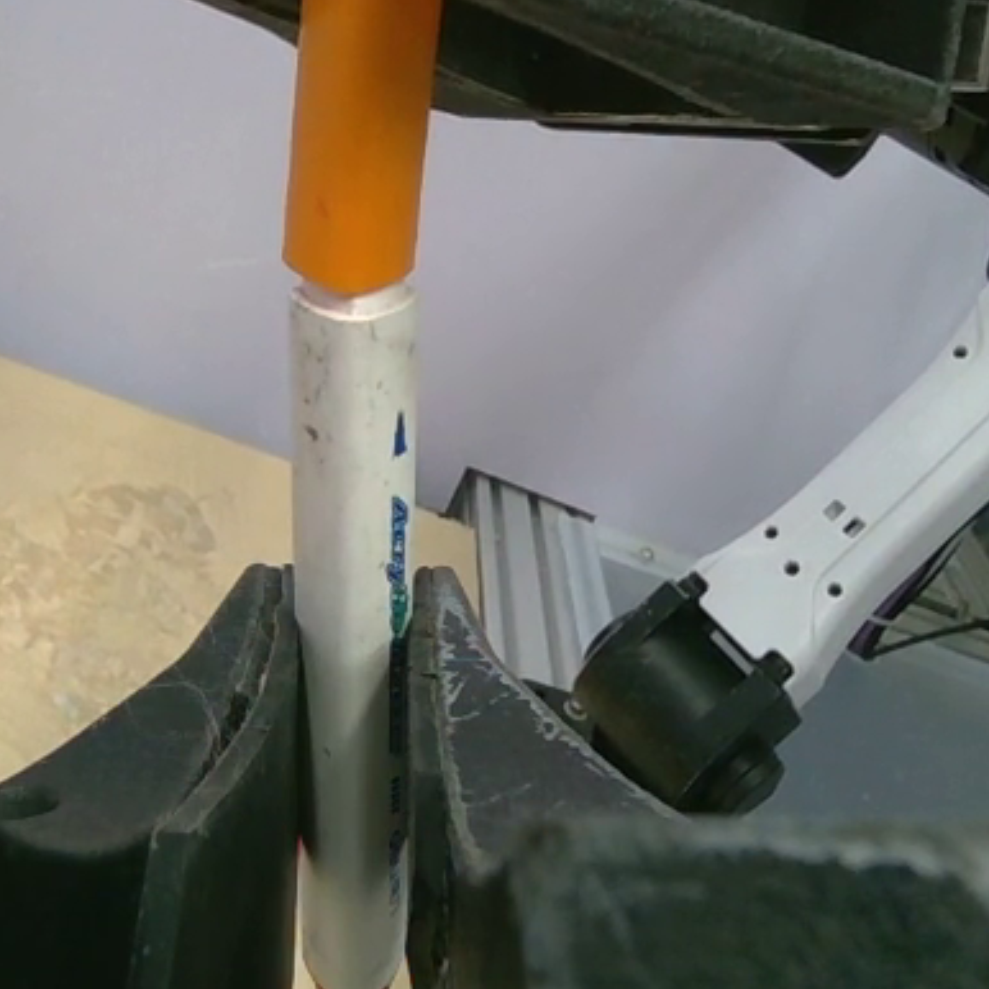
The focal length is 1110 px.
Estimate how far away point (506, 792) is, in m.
0.08
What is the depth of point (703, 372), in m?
0.74
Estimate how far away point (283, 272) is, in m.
0.69
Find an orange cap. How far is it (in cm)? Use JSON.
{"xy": [370, 8], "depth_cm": 9.2}
